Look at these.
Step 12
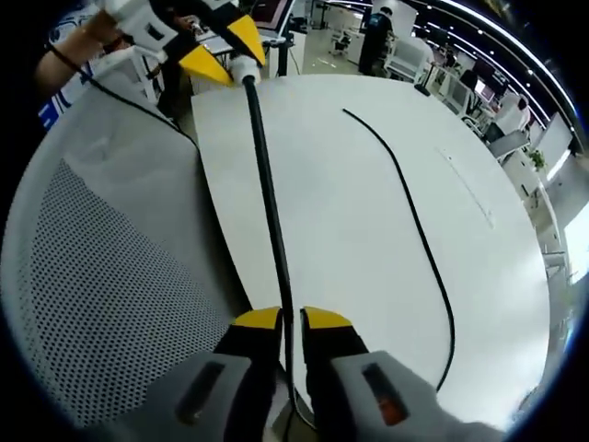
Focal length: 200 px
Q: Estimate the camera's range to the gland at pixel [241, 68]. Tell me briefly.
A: Maybe 0.094 m.
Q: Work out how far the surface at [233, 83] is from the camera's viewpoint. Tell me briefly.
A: 0.108 m or so.
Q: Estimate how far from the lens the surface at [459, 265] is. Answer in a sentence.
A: Its depth is about 0.252 m.
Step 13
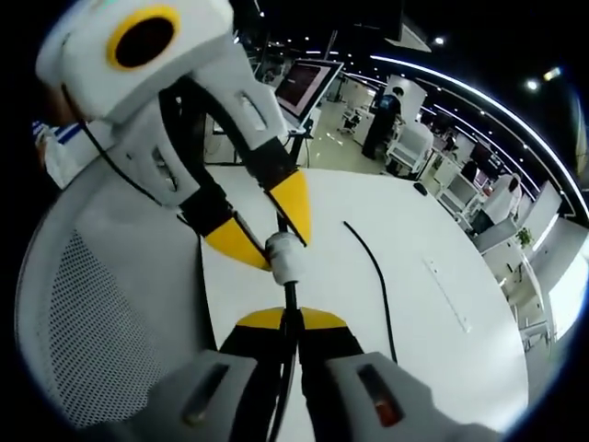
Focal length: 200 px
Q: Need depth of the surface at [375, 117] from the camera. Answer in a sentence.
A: Its depth is about 2.913 m.
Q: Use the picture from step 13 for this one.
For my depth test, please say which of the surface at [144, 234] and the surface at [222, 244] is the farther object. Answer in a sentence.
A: The farther one is the surface at [144, 234].
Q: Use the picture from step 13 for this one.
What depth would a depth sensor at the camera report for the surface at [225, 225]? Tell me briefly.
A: 0.097 m, roughly.
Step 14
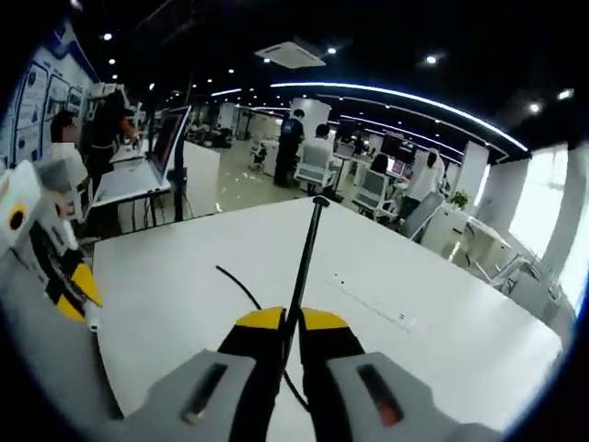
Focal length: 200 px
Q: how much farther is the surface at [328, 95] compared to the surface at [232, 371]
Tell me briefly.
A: Roughly 4.501 m farther from the camera.
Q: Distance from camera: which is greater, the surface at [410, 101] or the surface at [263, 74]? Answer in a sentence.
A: The more distant is the surface at [263, 74].
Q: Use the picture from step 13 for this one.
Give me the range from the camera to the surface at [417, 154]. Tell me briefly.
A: 2.110 m from the camera.
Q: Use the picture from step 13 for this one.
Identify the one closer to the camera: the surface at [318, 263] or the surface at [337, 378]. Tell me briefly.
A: The surface at [337, 378], by the look of it.
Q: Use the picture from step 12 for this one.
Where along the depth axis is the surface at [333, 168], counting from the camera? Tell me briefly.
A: About 0.317 m.
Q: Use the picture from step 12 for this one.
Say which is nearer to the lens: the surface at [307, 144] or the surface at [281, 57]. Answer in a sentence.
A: The surface at [307, 144] is closer to the camera.
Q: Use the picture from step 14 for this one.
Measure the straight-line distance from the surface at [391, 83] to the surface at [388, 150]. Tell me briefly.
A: Roughly 1.633 m.
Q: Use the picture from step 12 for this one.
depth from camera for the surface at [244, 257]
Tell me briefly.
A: 0.236 m.
